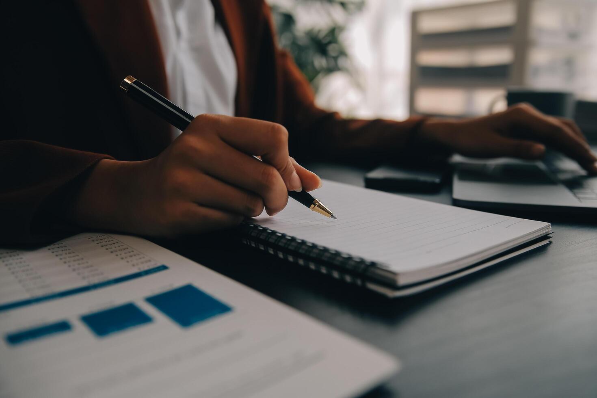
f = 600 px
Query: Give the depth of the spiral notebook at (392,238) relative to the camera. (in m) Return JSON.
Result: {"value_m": 0.319}
